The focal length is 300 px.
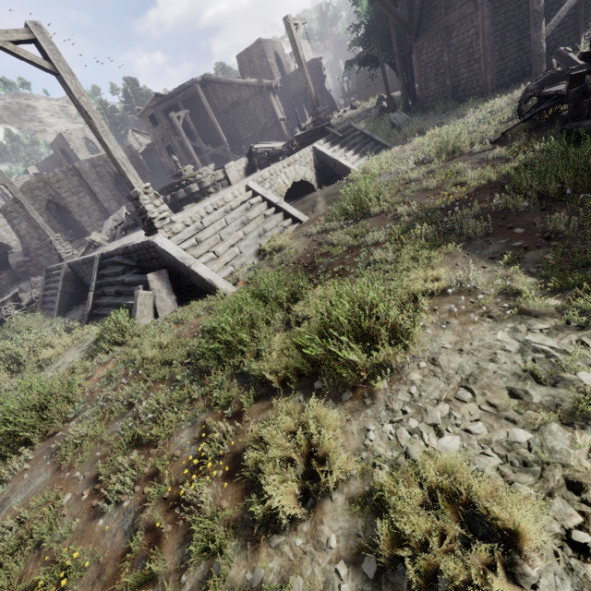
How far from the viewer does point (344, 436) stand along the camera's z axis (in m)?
2.68

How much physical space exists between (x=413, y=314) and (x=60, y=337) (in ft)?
33.7

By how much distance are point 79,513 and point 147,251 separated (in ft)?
19.2

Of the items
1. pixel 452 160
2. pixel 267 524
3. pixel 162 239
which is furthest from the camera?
pixel 452 160

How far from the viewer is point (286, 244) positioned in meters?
7.71

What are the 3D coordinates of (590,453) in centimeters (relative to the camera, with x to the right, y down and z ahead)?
(189, 102, 190)

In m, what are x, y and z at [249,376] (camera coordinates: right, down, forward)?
(-0.61, 1.08, 3.95)

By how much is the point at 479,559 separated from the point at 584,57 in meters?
9.06

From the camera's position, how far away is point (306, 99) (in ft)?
136

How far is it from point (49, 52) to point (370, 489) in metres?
9.83

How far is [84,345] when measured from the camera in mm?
7684

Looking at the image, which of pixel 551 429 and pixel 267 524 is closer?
pixel 551 429

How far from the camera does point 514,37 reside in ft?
46.3

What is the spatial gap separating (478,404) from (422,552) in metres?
1.17

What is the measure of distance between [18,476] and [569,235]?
8.01 metres

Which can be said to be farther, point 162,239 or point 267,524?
point 162,239

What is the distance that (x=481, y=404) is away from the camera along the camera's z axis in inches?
95.4

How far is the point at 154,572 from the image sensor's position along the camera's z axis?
231 centimetres

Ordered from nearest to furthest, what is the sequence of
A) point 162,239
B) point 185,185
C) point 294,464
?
point 294,464
point 162,239
point 185,185

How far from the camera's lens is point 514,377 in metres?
2.50

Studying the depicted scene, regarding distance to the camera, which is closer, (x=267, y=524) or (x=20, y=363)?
(x=267, y=524)

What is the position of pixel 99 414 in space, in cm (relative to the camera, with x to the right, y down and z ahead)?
(-300, 182, 452)

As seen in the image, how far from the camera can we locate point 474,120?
1102 cm
